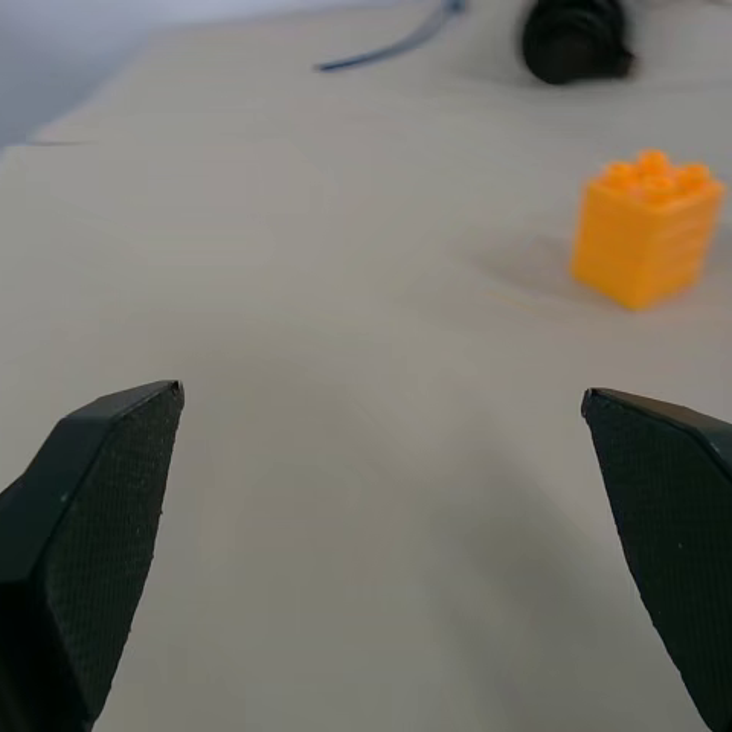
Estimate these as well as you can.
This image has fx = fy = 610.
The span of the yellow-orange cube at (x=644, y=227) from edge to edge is 4 centimeters.
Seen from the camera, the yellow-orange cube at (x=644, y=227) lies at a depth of 19 centimeters.
